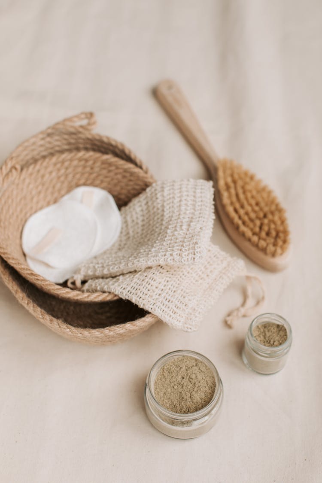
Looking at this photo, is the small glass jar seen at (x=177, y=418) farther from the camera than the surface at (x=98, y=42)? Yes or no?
no
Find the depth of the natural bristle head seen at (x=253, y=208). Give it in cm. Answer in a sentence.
The natural bristle head seen at (x=253, y=208) has a depth from the camera of 72.6cm.
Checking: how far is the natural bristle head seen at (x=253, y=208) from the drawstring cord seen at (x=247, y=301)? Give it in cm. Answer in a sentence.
distance from the natural bristle head seen at (x=253, y=208) to the drawstring cord seen at (x=247, y=301) is roughly 9.6cm
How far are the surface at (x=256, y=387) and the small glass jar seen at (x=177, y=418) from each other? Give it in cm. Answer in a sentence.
The distance of the surface at (x=256, y=387) from the small glass jar seen at (x=177, y=418) is about 9.0cm.
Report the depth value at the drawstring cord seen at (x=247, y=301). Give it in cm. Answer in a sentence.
The scene depth at the drawstring cord seen at (x=247, y=301) is 68.8cm.
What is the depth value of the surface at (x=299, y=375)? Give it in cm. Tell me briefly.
The surface at (x=299, y=375) is at a depth of 64.7cm.
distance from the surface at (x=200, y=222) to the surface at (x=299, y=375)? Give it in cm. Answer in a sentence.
The segment joining the surface at (x=200, y=222) and the surface at (x=299, y=375) has a length of 15.8cm.
